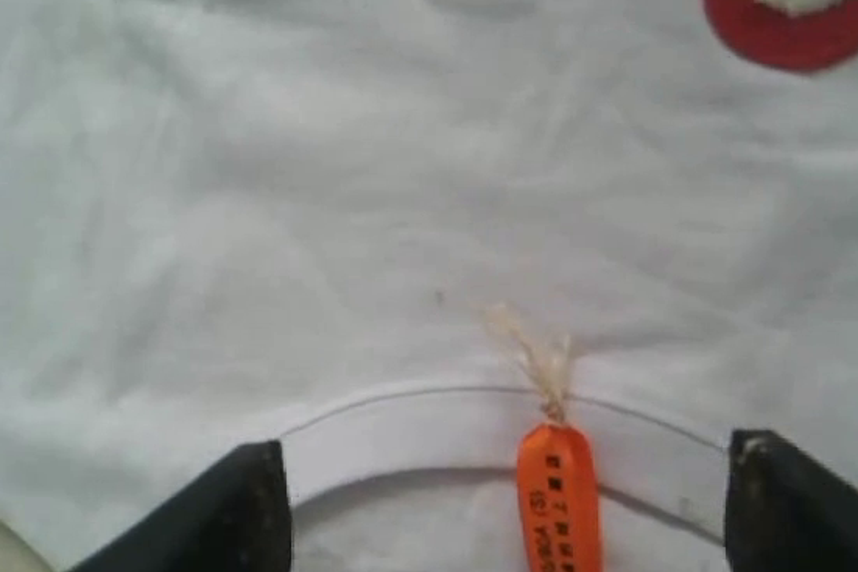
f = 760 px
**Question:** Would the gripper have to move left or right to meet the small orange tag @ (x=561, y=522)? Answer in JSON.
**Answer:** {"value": "right"}

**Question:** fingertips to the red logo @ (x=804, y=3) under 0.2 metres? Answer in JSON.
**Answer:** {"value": true}

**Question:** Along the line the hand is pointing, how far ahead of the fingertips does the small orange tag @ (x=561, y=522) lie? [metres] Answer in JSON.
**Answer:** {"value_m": 0.039}

